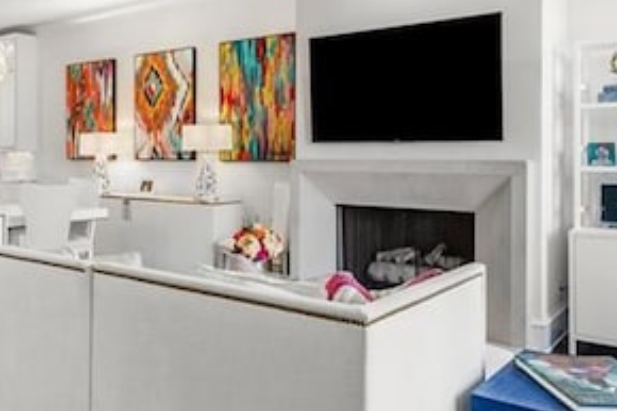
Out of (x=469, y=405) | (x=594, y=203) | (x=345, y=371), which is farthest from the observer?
(x=594, y=203)

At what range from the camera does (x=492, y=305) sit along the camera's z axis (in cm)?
413

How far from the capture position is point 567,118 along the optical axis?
13.9 ft

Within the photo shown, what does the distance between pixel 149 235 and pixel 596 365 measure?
4689 mm

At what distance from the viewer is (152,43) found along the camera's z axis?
649 cm

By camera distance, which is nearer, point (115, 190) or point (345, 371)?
point (345, 371)

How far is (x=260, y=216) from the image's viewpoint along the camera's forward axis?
234 inches

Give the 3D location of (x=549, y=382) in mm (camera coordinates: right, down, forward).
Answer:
(591, 436, 1761)

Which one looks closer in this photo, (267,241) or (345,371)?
(345,371)

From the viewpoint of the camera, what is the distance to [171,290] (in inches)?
62.1

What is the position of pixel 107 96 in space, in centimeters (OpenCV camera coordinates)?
(-225, -121, 684)

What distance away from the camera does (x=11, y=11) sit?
661 centimetres

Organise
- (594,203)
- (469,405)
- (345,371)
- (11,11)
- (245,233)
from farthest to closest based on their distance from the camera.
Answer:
1. (11,11)
2. (594,203)
3. (245,233)
4. (469,405)
5. (345,371)

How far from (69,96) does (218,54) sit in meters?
2.37

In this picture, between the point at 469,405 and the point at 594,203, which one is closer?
the point at 469,405

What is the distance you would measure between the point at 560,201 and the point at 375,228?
126 cm

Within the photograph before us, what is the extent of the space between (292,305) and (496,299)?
2960 millimetres

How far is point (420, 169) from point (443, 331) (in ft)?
8.78

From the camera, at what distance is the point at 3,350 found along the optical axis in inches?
79.0

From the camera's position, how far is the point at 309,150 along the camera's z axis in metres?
4.76

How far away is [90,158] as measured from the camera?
7.16m

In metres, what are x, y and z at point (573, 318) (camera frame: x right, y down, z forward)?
(1.48, 0.63, 4.01)

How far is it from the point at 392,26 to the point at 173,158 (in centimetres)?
291
